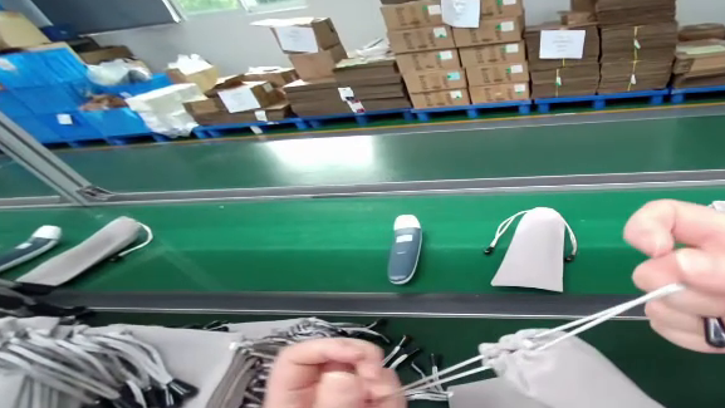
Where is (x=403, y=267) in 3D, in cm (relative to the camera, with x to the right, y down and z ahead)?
(4.9, 10.7, 51.4)

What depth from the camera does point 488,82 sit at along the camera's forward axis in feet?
10.357

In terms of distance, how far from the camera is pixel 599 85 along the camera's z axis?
113.58 inches

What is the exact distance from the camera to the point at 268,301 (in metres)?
0.550

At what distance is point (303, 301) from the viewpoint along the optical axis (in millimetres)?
530

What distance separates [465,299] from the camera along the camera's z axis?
0.439 meters

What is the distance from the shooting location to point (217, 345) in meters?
0.282

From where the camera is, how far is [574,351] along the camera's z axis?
6.25 inches

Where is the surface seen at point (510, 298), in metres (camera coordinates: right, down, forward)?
(0.160, 0.141, 0.417)

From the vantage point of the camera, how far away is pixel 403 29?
3153 mm

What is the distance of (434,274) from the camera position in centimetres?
50.6

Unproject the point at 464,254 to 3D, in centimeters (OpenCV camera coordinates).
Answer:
(13.3, 9.0, 52.7)
